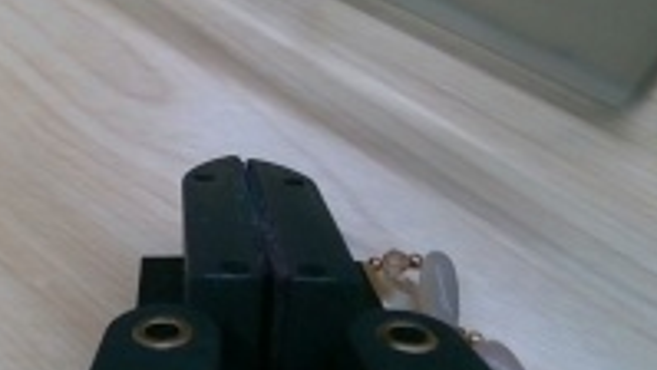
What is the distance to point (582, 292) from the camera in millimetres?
116

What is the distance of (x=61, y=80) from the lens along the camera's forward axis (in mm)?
130

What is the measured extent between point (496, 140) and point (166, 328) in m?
0.077

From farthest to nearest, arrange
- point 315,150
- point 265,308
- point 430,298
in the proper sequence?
point 315,150 > point 430,298 > point 265,308

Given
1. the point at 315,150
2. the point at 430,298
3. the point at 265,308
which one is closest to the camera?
the point at 265,308

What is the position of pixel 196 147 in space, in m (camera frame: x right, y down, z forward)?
(-0.023, -0.007, 0.125)

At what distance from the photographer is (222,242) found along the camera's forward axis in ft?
0.263

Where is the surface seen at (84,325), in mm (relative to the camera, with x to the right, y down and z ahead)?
(-38, 22, 106)

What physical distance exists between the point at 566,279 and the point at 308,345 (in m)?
0.055

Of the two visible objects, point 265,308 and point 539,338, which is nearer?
point 265,308

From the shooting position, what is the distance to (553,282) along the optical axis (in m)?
0.117

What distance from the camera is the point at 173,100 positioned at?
130 millimetres

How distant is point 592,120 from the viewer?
0.436 feet

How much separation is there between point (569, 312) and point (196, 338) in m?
0.066

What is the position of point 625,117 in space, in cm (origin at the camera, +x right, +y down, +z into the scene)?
(4.9, -1.1, 13.4)

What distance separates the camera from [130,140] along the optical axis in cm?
12.5

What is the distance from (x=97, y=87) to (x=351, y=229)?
54 millimetres

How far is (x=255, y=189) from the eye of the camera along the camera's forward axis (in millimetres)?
94

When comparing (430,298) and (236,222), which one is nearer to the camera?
(236,222)

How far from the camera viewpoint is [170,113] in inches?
5.04

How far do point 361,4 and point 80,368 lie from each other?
8.6cm

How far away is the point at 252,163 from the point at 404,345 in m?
0.037
